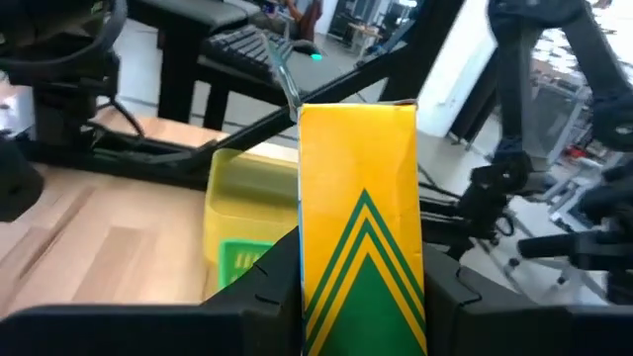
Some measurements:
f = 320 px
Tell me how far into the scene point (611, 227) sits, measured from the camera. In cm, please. 33.4 centimetres.
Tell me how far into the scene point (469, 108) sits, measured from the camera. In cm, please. 368.2 centimetres.
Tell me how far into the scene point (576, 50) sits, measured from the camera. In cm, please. 43.0 centimetres.
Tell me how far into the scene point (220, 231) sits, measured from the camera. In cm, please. 28.2 centimetres.
